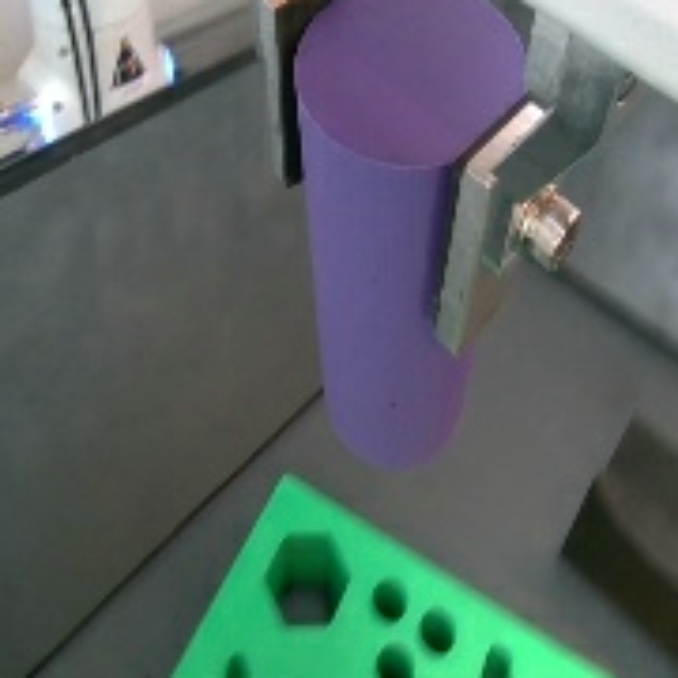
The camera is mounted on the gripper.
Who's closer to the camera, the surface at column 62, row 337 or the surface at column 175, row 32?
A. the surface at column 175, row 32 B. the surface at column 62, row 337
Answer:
B
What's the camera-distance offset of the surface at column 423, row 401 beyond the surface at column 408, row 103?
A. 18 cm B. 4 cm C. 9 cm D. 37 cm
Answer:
B
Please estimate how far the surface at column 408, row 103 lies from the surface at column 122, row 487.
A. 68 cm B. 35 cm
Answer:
B
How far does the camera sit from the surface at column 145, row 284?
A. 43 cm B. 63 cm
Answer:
A
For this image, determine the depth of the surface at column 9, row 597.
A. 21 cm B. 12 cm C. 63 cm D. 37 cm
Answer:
D
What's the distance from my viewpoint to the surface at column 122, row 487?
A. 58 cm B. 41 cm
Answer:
B
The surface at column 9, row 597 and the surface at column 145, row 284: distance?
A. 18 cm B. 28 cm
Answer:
A
